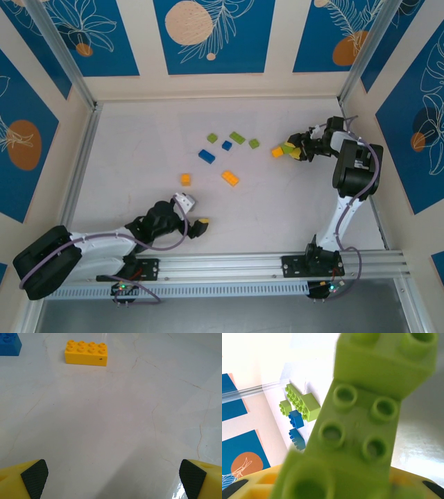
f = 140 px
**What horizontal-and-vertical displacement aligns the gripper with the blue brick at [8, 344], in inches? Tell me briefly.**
You'd go 5.8 inches to the left and 3.2 inches up.

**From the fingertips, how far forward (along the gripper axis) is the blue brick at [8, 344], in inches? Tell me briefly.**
5.8 inches forward.

